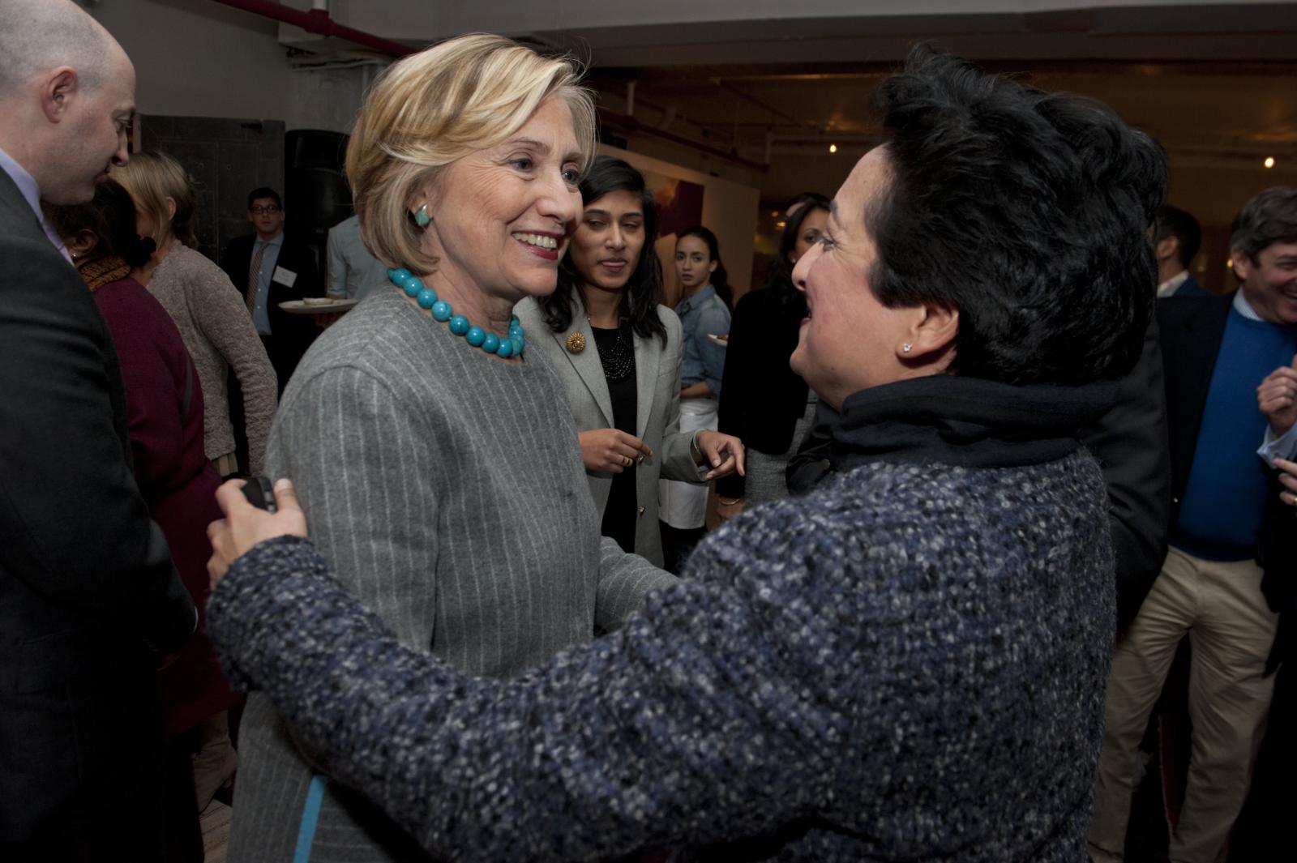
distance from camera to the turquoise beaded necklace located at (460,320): 114cm.
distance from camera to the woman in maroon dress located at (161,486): 181cm.
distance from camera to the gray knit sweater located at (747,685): 81cm.
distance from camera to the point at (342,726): 86cm.
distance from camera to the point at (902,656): 83cm.
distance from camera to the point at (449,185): 115cm.
